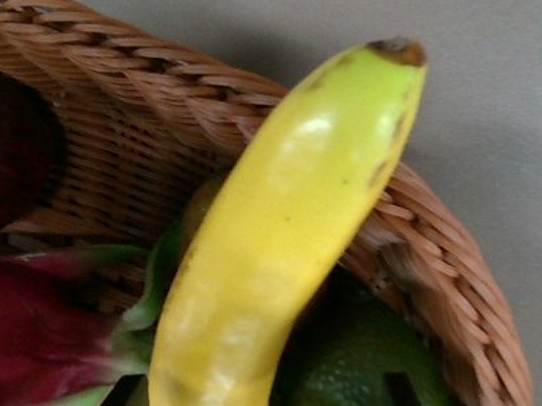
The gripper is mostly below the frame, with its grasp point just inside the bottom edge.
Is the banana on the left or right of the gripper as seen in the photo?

right

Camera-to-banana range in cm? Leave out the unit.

12.5

